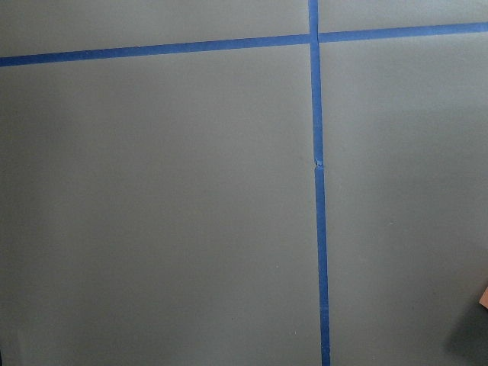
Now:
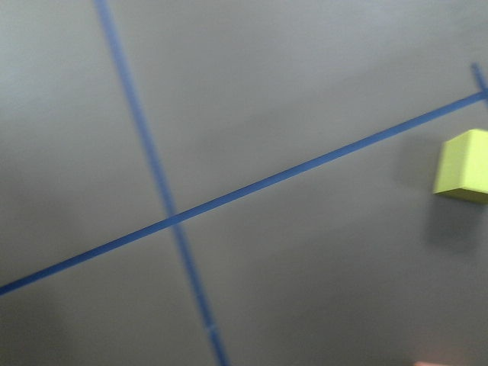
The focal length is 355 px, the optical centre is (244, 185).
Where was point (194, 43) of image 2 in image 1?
out of view
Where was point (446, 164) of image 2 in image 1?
out of view
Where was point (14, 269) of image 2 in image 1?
[117, 36]
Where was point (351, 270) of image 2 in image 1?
[476, 153]
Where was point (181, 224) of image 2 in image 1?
[316, 46]
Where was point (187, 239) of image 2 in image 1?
[318, 66]
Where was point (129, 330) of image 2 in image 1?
[226, 140]
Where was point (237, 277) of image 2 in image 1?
[357, 123]
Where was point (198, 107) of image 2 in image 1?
out of view
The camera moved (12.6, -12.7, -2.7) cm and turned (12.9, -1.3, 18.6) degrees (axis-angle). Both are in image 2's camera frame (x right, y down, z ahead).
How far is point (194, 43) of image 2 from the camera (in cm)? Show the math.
Same point in image 1: out of view, so can't triangulate
Estimated depth: about 45.4 cm
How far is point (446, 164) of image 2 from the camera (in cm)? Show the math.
Same point in image 1: out of view, so can't triangulate
Estimated depth: about 40.3 cm
